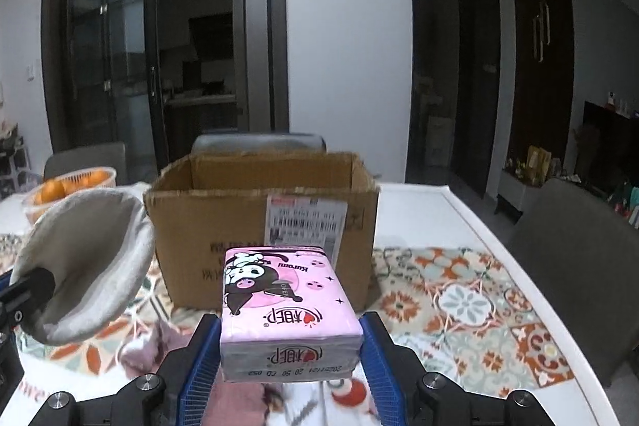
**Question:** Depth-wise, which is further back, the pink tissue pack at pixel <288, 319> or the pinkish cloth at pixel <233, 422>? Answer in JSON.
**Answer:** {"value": "pinkish cloth"}

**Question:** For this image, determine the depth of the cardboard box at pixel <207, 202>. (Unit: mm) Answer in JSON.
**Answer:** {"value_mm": 291}

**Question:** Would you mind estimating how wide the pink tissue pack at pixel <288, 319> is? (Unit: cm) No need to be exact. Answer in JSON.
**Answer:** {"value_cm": 5}

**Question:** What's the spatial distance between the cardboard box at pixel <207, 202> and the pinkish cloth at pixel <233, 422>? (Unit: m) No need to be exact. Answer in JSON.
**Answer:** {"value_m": 0.20}

